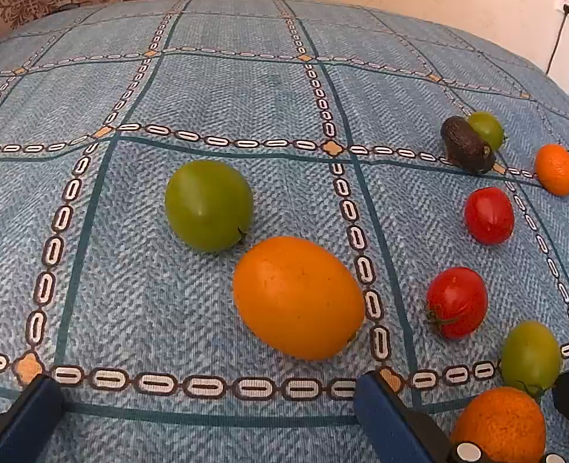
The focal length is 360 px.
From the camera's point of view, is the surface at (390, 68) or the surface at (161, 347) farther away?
the surface at (390, 68)
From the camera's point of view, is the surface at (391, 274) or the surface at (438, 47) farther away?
the surface at (438, 47)
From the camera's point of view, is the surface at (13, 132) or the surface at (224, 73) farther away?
the surface at (224, 73)
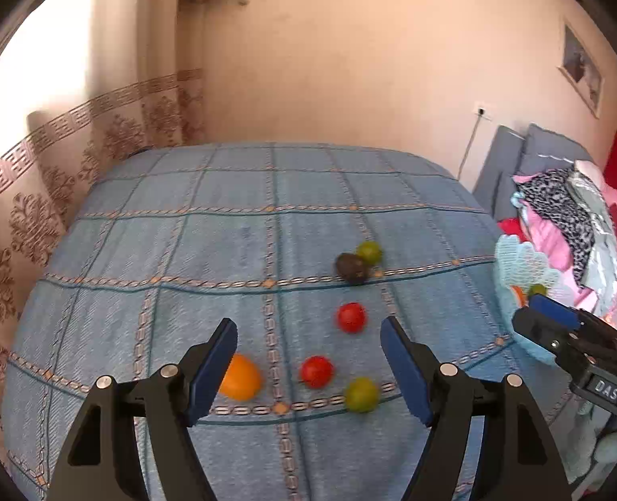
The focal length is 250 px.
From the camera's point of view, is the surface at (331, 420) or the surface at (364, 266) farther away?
the surface at (364, 266)
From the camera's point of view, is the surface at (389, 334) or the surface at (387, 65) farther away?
the surface at (387, 65)
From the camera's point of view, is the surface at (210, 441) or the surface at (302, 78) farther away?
the surface at (302, 78)
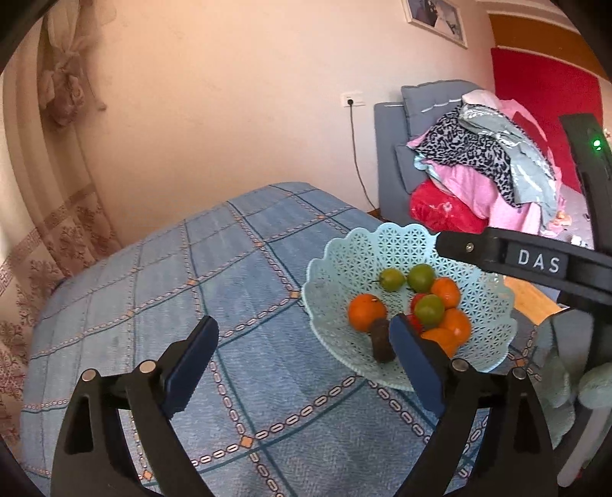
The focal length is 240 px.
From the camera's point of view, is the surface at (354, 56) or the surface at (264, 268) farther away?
the surface at (354, 56)
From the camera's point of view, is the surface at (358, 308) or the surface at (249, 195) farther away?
the surface at (249, 195)
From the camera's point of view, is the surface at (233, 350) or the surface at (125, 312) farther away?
the surface at (125, 312)
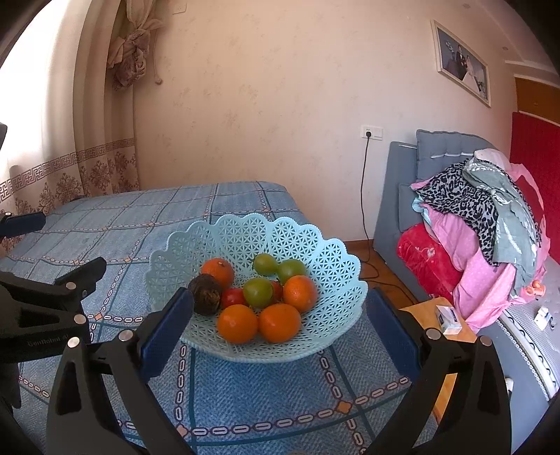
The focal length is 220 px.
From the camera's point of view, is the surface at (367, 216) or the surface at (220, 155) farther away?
the surface at (367, 216)
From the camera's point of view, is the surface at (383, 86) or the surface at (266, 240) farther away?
the surface at (383, 86)
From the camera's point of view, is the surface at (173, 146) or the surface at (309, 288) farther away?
the surface at (173, 146)
